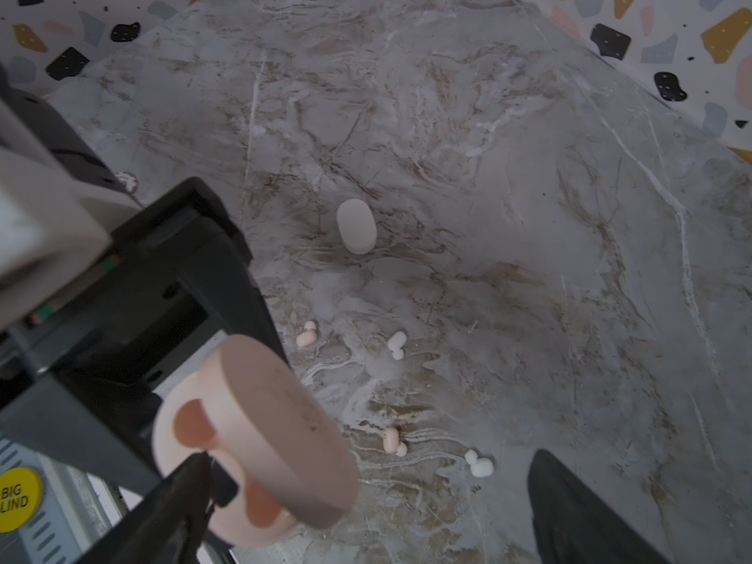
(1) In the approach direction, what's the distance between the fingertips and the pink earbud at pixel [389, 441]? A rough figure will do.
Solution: 0.17 m
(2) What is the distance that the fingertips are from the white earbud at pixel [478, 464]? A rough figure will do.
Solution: 0.28 m
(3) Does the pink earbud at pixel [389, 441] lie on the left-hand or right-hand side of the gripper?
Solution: right
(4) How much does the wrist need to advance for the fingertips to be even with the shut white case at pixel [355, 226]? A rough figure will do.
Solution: 0.31 m
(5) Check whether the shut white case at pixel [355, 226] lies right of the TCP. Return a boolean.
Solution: false
